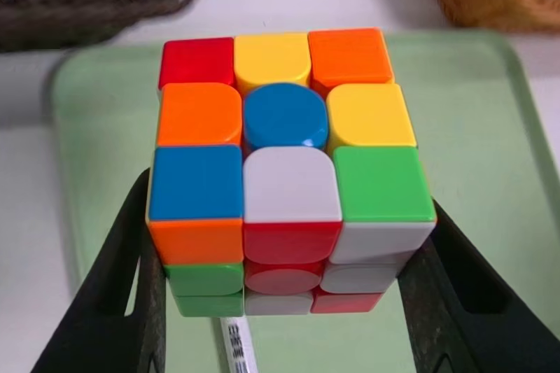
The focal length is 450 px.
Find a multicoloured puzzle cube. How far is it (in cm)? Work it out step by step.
Location: (290, 212)
Edge pixels: (150, 183), (421, 166)
Size in the image = sqrt((421 - 150)^2 + (183 - 166)^2) = 272 px
Actual size: about 5.8 cm
Distance from the camera = focal length * actual size / size in the image = 450 * 5.8 / 272 = 9.6 cm
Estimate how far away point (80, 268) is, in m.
0.258
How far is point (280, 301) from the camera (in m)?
0.132
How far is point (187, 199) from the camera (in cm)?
9.4
